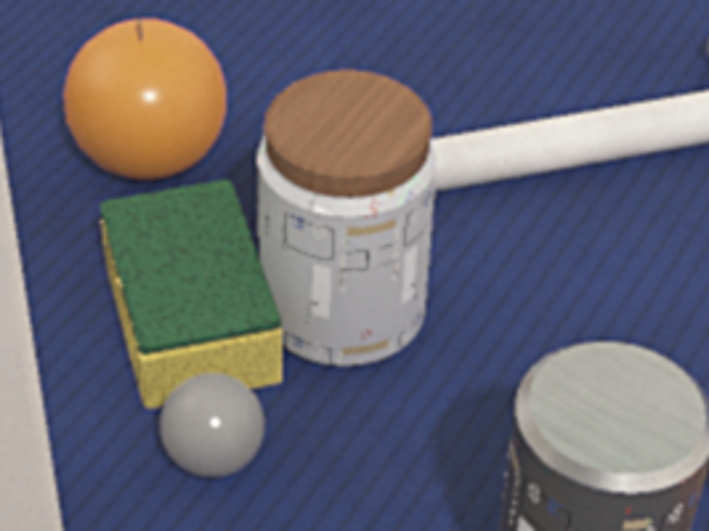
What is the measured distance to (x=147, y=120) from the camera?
30.38 inches

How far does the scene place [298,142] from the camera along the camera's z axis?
2.189ft

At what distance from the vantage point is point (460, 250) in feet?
2.592

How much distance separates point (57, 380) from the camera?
724 mm

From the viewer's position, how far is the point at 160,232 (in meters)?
0.735

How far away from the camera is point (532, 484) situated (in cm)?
56.2
